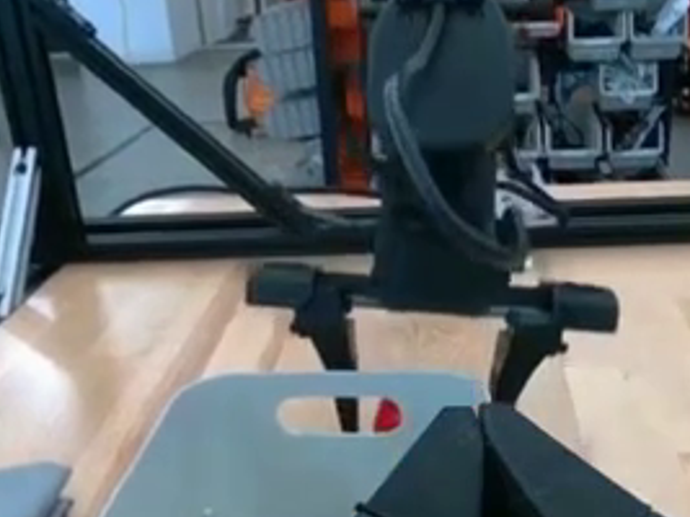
<question>Which is the more distant of the surface at [611, 42] and the surface at [533, 347]?</question>
<answer>The surface at [611, 42] is farther.</answer>
<question>Work out whether the surface at [347, 482] or the surface at [598, 174] is the more distant one.</question>
<answer>Farther: the surface at [598, 174]</answer>
<question>Work out how far the surface at [611, 42] is from the surface at [598, 174].</question>
<answer>Estimated: 35.2 centimeters.</answer>
<question>If you stretched a string from the surface at [466, 487] straight to the surface at [347, 482], how long would it be?</question>
<answer>Looks like 32.2 centimeters.</answer>
